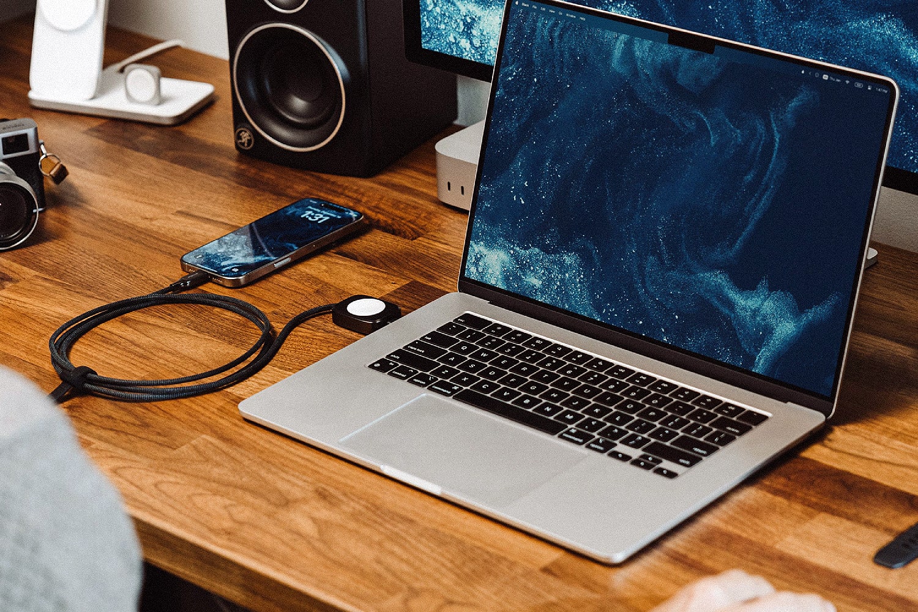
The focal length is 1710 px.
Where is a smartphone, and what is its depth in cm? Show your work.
Pixel: (273, 242)
Opposite edges: (185, 271), (358, 212)
Span in pixels = √((358 - 185)² + (271 - 212)²) = 183 px
True span ≈ 13.7 cm
Depth = focal length × true span / span in pixels = 1710 × 13.7 / 183 = 128.0 cm
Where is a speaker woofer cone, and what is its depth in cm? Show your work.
Pixel: (290, 86)
Opposite edges: (257, 27), (323, 145)
Span in pixels = √((323 - 257)² + (145 - 27)²) = 135 px
True span ≈ 11.2 cm
Depth = focal length × true span / span in pixels = 1710 × 11.2 / 135 = 141.9 cm
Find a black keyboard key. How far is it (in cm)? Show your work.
Pixel: (511, 412)
Opposite edges: (457, 393), (563, 430)
Span in pixels = √((563 - 457)² + (430 - 393)²) = 112 px
True span ≈ 7.0 cm
Depth = focal length × true span / span in pixels = 1710 × 7.0 / 112 = 106.9 cm
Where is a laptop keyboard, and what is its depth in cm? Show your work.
Pixel: (570, 393)
Opposite edges: (377, 360), (732, 439)
Span in pixels = √((732 - 377)² + (439 - 360)²) = 364 px
True span ≈ 23.0 cm
Depth = focal length × true span / span in pixels = 1710 × 23.0 / 364 = 108.0 cm
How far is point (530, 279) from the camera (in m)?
1.17
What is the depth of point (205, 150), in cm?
147.0
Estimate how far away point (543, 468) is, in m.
1.02
